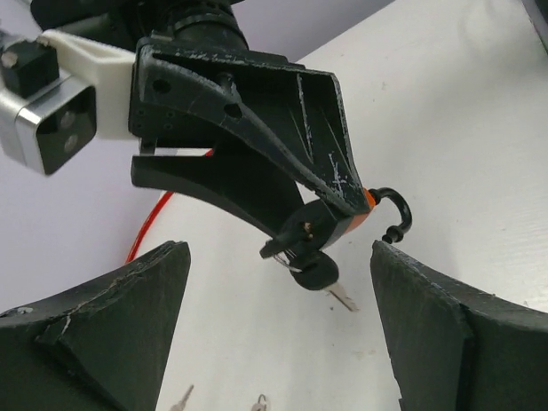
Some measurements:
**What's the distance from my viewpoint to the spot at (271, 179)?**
Looks like 8.8 inches.

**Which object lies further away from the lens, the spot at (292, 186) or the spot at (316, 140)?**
The farther one is the spot at (292, 186).

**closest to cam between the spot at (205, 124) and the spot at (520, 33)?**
The spot at (205, 124) is closest.

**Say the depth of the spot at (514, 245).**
Around 10.5 inches.

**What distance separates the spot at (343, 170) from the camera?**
The depth is 7.0 inches.

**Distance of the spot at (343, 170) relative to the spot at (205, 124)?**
Approximately 3.2 inches.

